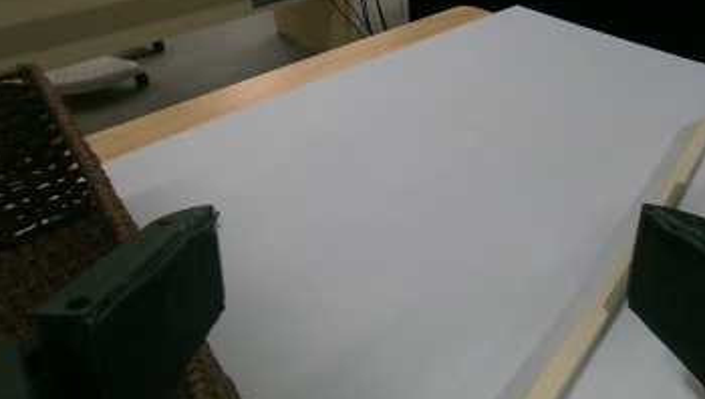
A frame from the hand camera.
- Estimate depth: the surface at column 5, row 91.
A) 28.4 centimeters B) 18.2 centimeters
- A
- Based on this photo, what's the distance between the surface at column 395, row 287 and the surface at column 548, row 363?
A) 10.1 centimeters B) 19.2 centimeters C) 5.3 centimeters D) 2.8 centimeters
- A
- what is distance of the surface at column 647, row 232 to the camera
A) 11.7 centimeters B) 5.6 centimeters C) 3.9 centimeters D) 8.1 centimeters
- D
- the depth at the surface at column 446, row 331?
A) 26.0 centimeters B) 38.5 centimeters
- A
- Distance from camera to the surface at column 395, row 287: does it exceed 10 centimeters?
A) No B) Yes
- B
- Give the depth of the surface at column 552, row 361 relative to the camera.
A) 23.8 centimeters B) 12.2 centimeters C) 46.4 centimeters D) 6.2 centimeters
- A
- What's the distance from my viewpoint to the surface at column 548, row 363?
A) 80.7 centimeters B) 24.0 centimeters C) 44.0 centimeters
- B
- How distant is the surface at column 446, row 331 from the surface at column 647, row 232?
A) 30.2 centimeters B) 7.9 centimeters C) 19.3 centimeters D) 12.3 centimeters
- C
